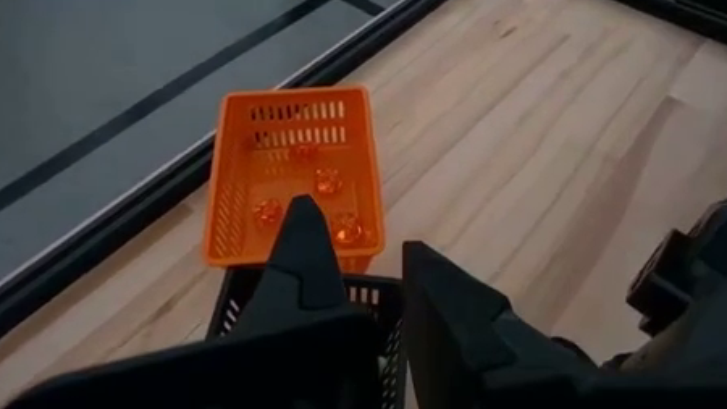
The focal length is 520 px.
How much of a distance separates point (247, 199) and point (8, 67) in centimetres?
189.8

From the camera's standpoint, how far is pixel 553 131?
463mm

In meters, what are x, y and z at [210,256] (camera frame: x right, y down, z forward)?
(-0.095, 0.032, 0.330)

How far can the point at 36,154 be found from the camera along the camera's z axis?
1.594 metres

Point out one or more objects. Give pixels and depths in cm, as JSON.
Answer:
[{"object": "orange tray", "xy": [293, 173], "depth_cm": 43.4}]

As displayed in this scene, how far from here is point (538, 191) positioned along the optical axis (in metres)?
0.424

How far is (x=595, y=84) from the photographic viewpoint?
49.9cm

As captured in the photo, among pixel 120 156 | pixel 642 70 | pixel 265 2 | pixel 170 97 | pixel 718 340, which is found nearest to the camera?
pixel 718 340

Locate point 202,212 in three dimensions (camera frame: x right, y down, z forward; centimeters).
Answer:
(-12.7, 0.6, 41.6)

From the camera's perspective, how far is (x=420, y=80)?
0.506 meters

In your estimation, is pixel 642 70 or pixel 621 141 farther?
pixel 642 70

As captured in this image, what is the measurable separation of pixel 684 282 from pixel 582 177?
0.252 meters

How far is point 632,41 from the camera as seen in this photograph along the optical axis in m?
0.539

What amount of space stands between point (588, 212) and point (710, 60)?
0.850 feet

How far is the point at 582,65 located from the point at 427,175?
220 millimetres

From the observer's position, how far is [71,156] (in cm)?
158.8

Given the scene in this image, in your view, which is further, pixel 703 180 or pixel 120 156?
pixel 120 156

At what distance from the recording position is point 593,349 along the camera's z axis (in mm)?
346
